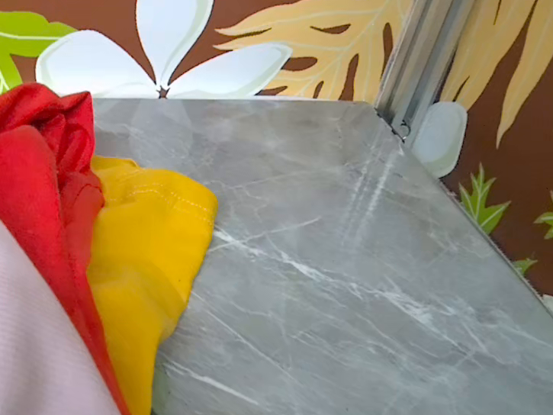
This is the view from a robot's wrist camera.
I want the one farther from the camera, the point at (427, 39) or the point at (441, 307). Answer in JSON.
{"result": "point at (427, 39)"}
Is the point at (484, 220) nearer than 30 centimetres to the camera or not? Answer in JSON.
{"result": false}
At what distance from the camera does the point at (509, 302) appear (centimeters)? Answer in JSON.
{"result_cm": 33.2}
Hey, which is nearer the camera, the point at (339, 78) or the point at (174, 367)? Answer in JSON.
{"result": "point at (174, 367)"}
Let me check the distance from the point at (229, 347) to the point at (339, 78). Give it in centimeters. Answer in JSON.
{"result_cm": 34.0}
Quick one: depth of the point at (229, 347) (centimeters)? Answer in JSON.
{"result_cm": 25.3}
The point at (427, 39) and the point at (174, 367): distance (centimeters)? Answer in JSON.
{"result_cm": 38.3}
